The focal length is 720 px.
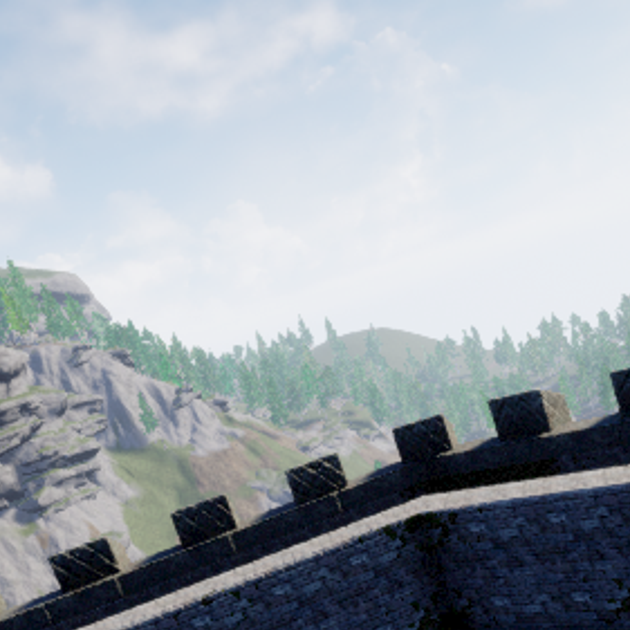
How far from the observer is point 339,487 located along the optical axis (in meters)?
17.4

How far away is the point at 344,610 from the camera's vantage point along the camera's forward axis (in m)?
12.9

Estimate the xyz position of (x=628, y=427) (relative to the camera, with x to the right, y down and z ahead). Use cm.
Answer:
(667, 238, 1437)

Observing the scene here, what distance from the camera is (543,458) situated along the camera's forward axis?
1563 centimetres

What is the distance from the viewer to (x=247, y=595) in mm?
12722

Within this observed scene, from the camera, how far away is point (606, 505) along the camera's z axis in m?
10.9

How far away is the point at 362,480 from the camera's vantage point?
17.5 meters

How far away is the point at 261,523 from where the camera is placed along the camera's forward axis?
16886mm

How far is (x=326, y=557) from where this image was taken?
12.9 metres

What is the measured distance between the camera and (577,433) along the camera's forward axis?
49.4ft

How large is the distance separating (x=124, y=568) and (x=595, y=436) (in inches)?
447

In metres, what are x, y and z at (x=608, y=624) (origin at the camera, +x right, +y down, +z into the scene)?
(5.03, 5.30, 11.15)

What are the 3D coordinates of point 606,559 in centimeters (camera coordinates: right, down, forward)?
(486, 408, 1102)

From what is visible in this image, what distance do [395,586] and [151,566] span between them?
21.0 feet

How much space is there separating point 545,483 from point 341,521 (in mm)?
6448
